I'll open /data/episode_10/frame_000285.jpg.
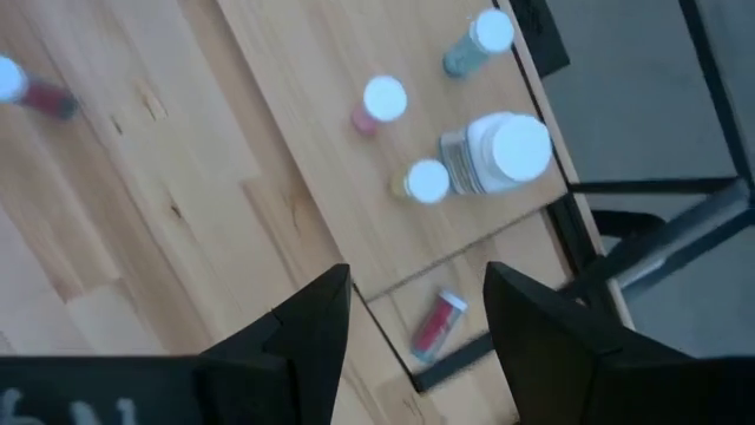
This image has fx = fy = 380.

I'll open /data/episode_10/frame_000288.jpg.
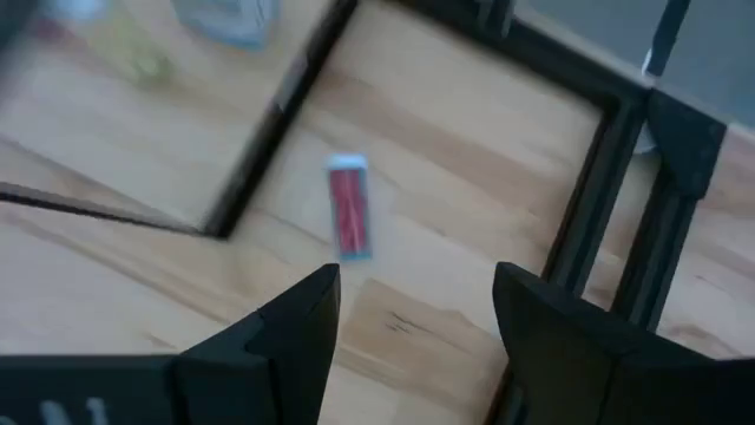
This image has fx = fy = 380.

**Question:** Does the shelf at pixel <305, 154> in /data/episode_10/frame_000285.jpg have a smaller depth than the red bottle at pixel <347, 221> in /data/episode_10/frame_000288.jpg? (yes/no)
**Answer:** no

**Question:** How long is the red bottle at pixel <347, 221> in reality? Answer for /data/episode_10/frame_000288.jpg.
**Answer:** 67 millimeters

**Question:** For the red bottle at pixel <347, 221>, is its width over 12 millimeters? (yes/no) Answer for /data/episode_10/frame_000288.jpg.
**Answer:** yes

